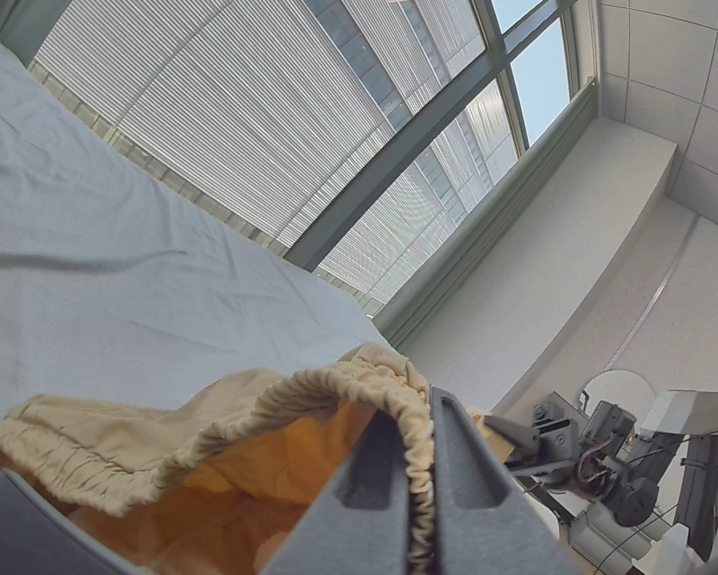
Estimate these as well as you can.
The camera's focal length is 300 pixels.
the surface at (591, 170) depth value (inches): 72.3
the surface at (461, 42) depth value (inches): 48.6
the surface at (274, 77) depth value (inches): 39.5
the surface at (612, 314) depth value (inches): 82.2
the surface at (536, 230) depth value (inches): 77.8
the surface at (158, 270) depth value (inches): 22.6
